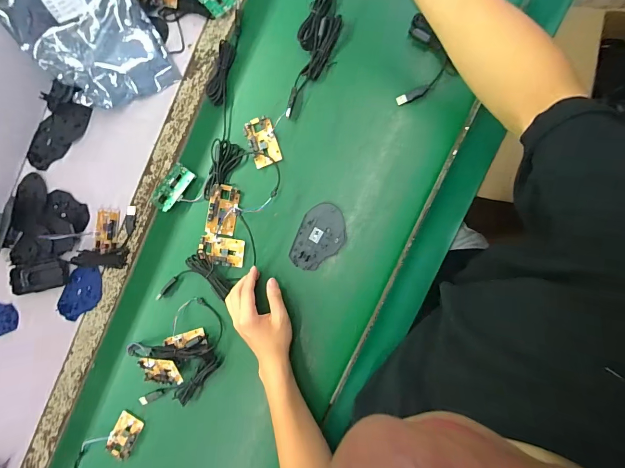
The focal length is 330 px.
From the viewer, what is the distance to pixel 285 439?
1.543ft

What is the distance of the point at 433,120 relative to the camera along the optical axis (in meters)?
0.480

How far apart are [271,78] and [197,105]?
13.4 cm

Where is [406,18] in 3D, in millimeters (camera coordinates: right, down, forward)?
(141, -322, 495)

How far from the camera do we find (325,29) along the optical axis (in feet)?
1.668

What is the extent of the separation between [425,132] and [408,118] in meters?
0.034

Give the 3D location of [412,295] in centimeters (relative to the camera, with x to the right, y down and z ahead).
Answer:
(15.0, 9.3, 49.1)

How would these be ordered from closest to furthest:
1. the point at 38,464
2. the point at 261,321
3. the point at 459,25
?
the point at 459,25
the point at 261,321
the point at 38,464

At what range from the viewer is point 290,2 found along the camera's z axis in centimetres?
53.5

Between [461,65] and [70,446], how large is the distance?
34.40 inches

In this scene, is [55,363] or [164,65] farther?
[55,363]

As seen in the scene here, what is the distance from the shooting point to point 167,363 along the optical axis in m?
0.537

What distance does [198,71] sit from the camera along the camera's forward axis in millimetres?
565

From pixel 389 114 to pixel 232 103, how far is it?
25.6 centimetres

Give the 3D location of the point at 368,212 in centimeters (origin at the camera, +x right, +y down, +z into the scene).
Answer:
(8.6, -3.3, 50.6)

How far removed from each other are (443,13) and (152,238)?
1.744 feet

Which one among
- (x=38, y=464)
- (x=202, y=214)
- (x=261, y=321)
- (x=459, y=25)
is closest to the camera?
(x=459, y=25)

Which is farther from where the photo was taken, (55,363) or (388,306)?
(55,363)

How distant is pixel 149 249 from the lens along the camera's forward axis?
1.891 ft

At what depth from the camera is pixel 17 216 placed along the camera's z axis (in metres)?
0.614

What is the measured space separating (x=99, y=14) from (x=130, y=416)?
0.694m

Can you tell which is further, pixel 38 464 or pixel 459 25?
pixel 38 464

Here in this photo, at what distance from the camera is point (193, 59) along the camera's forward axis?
0.568 metres
